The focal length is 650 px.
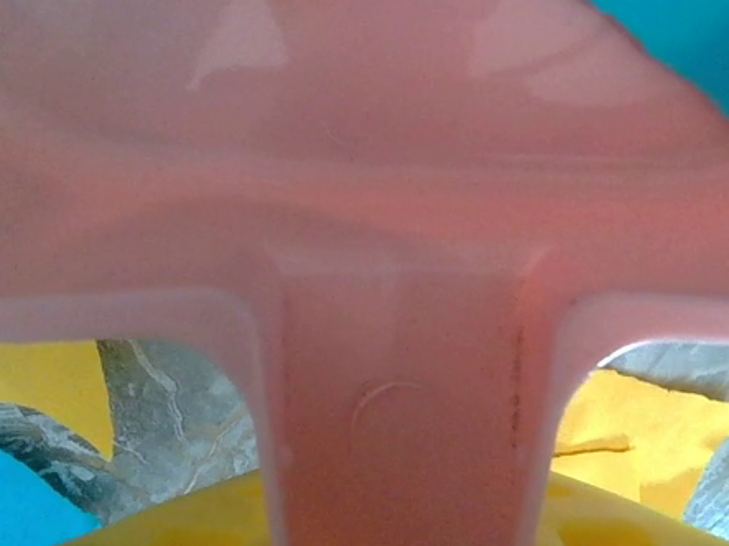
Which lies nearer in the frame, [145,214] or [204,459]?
[145,214]

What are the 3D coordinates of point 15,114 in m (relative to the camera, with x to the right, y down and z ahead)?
(-0.041, -0.019, 0.076)

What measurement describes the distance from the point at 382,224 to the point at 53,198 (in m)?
0.037

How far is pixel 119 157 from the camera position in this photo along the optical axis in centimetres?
7.7

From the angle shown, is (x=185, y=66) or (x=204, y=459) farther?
(x=204, y=459)

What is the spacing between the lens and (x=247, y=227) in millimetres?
63

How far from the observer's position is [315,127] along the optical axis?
0.077 metres

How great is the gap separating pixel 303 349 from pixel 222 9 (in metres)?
0.044

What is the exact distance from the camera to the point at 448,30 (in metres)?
0.074

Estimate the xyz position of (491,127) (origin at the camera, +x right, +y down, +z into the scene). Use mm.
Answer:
(15, -17, 76)

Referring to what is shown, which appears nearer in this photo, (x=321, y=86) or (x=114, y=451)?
(x=321, y=86)

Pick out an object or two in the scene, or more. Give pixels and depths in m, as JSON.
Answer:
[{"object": "pink dustpan", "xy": [397, 400], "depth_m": 0.056}]

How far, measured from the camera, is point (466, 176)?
0.074 meters

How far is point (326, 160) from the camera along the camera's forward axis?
0.254ft

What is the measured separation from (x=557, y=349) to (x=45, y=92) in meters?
0.065

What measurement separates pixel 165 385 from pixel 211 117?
0.053 meters

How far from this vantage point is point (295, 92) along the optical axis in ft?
0.252

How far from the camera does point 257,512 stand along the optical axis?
0.245 ft
